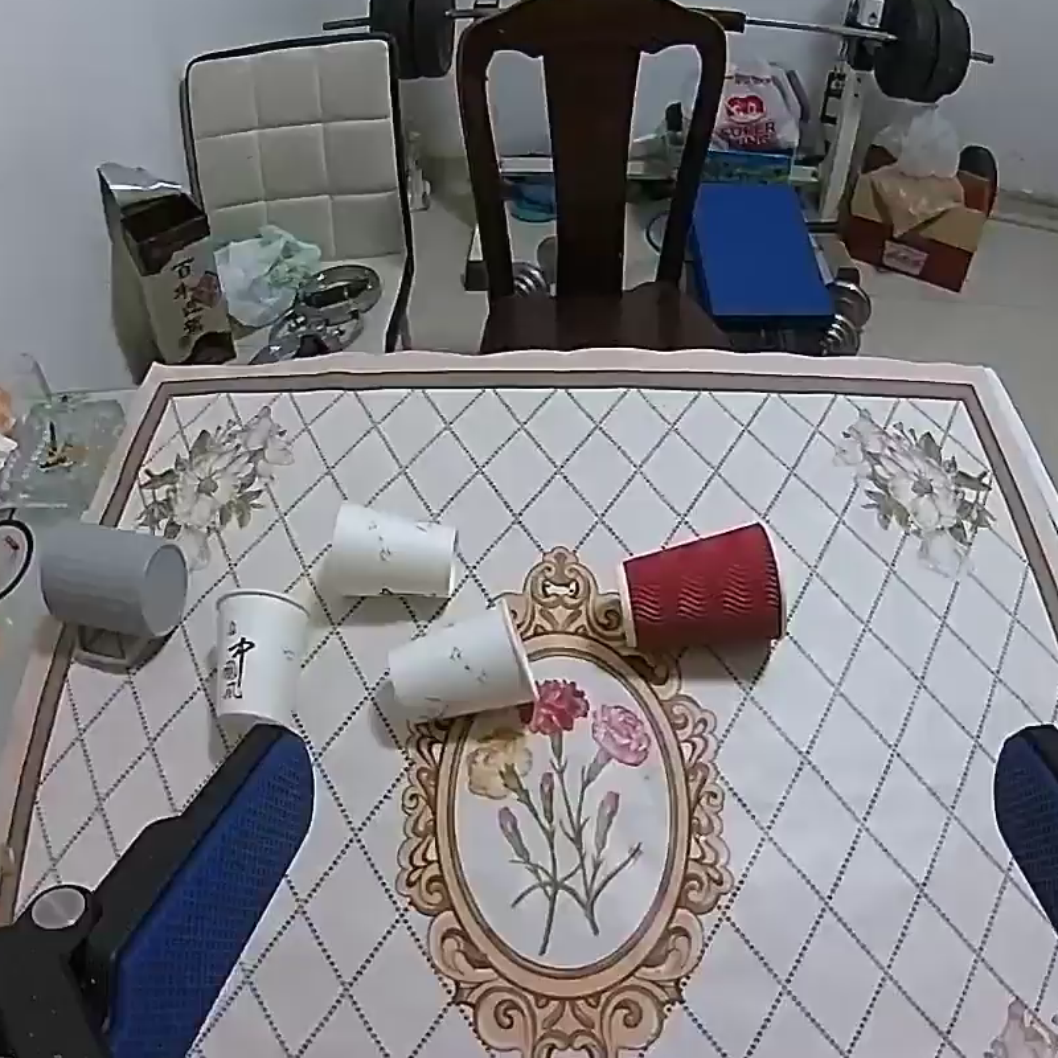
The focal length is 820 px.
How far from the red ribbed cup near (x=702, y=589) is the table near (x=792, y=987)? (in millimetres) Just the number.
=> 274
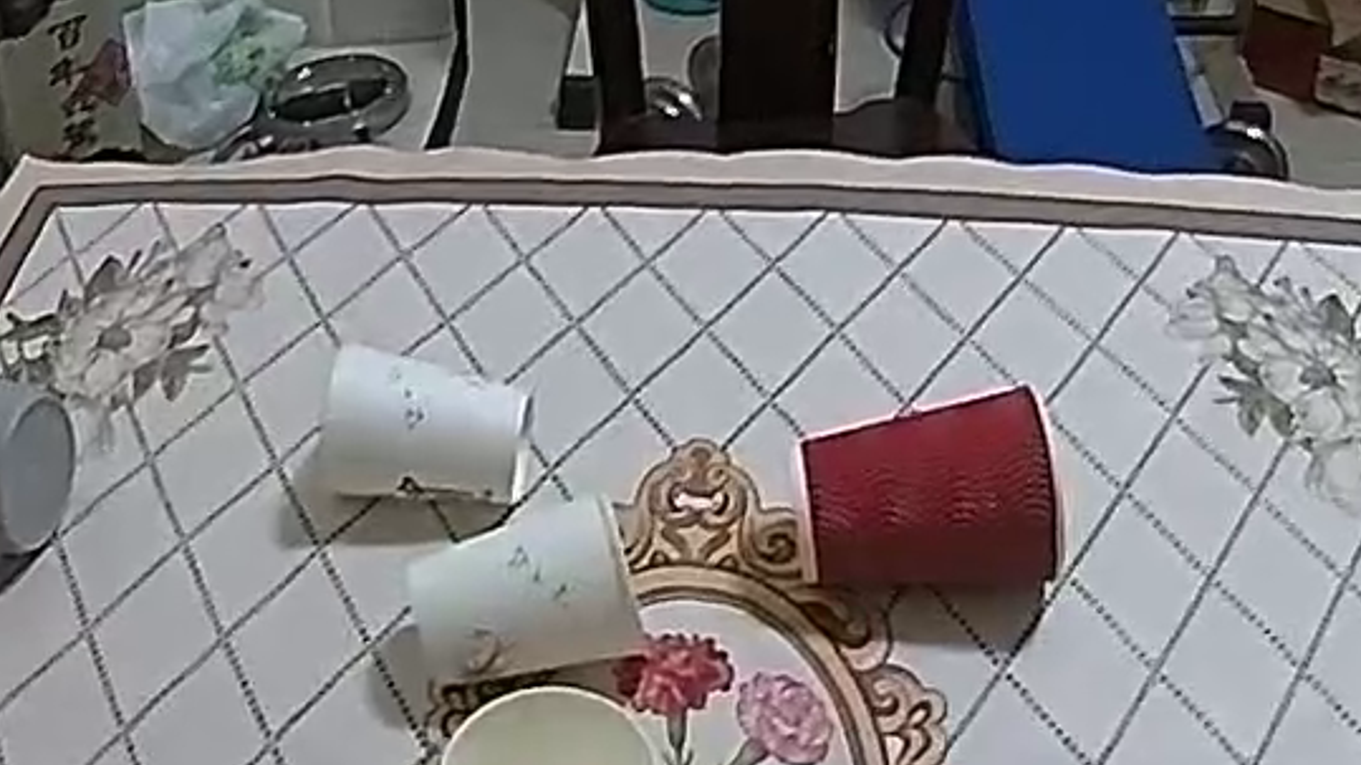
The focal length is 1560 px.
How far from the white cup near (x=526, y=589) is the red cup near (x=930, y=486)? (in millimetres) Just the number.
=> 171
